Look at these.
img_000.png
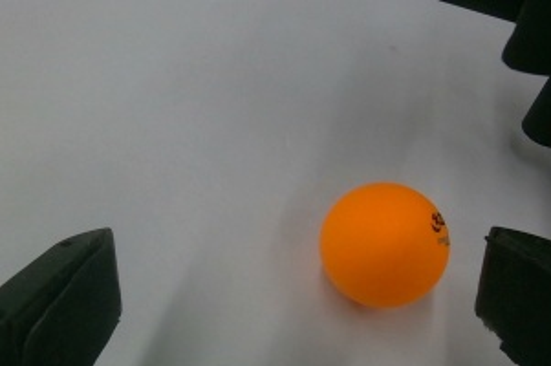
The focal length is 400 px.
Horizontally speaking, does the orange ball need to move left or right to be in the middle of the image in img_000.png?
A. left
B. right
A
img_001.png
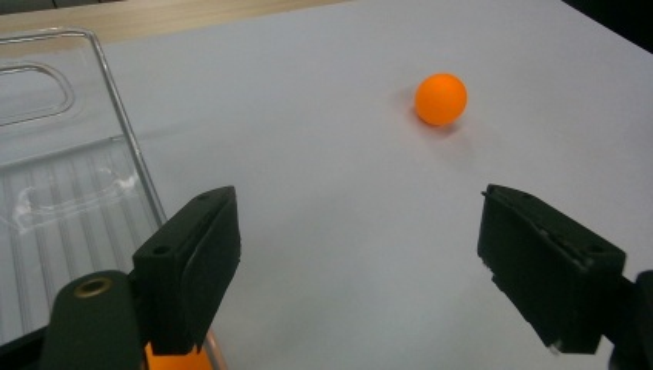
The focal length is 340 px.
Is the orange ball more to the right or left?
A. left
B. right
B
